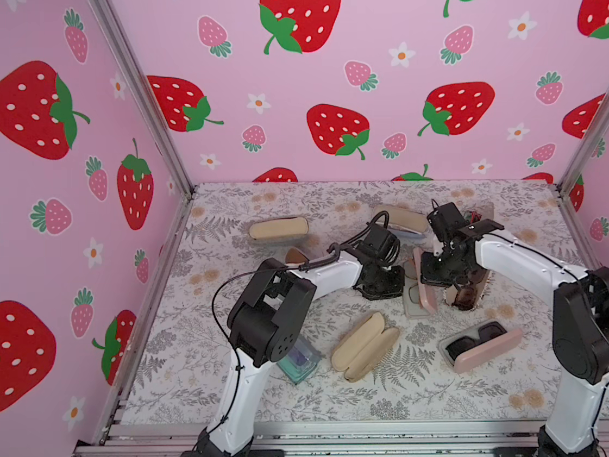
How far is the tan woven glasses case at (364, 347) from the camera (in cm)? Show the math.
Edge pixels: (349, 332), (379, 362)
Actual span ~ 9.4 cm
Span in pixels = sqrt((379 - 349)**2 + (362 - 332)**2) = 42 px
Focal length ~ 400 px
Depth = focal length * actual span / span in pixels = 400 * 9.4 / 42 = 89.5 cm
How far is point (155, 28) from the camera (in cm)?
88.9
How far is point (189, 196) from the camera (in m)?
1.242
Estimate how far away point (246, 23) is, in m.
0.905
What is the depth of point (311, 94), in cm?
104.2
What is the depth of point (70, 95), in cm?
77.3
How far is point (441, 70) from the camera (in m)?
0.982
